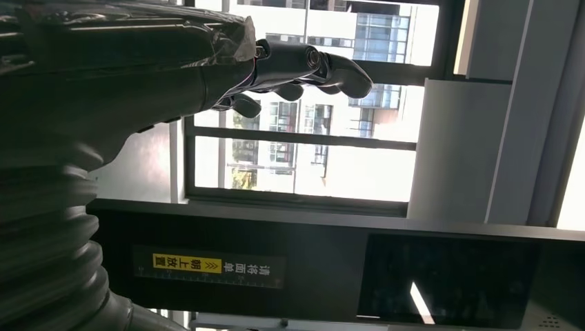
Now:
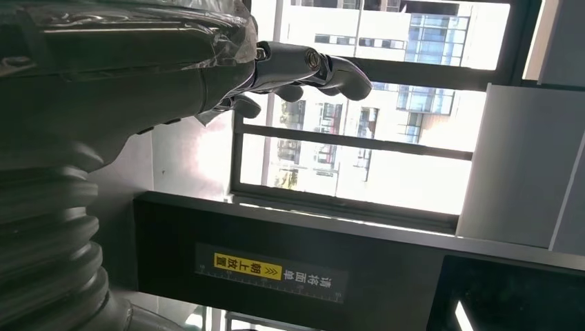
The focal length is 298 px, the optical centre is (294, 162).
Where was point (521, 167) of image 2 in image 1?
[457, 154]
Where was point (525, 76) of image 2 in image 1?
[456, 71]
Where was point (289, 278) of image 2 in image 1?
[229, 270]
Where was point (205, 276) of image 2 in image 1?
[146, 278]
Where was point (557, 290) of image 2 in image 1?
[462, 254]
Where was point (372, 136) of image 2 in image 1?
[327, 133]
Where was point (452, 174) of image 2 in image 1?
[400, 164]
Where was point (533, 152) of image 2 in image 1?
[467, 140]
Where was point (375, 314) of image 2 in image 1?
[313, 295]
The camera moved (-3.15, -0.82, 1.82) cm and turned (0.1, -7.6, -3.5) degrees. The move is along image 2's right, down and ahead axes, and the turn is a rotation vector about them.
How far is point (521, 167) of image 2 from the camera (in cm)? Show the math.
In image 1: (457, 154)
Lens distortion: small
Corrected for the turn = (457, 154) rotated by (-0.1, 7.6, 3.5) degrees = (513, 166)
Shift in x = 513 - 521 = -8 px, too small to triangulate
Depth by eye ~ 160.7 cm
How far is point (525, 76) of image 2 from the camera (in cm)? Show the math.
In image 1: (456, 71)
Lens distortion: small
Corrected for the turn = (456, 71) rotated by (-0.1, 7.6, 3.5) degrees = (517, 76)
Shift in x = 517 - 525 = -8 px, too small to triangulate
Depth by eye ~ 162.3 cm
